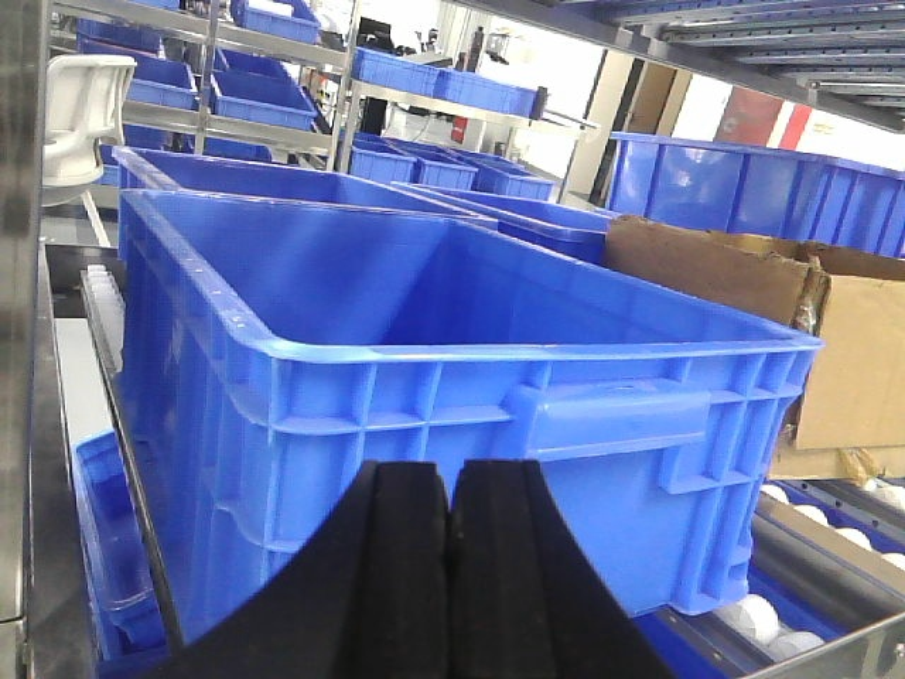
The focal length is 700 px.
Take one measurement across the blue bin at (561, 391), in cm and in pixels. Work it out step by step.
Physical span ≈ 42.9 cm
Endpoints: (125, 397), (801, 389)
Span in pixels = √((801 − 125)² + (397 − 389)²) = 676 px
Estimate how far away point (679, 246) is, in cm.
75.5
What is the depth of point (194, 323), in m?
0.316
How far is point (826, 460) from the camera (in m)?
0.659
